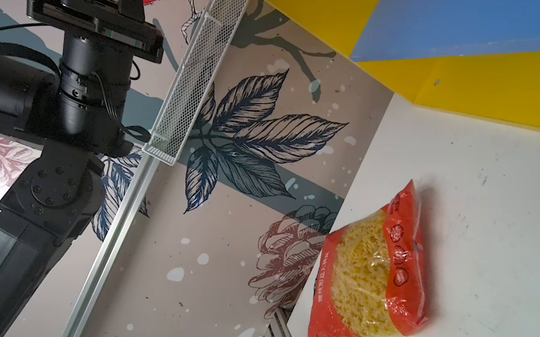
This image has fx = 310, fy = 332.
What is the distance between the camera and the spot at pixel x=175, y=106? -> Roughly 55.9 cm from the viewpoint.
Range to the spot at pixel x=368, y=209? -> I'd estimate 51.4 cm.
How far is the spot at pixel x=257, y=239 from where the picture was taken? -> It's roughly 65.0 cm from the lens.
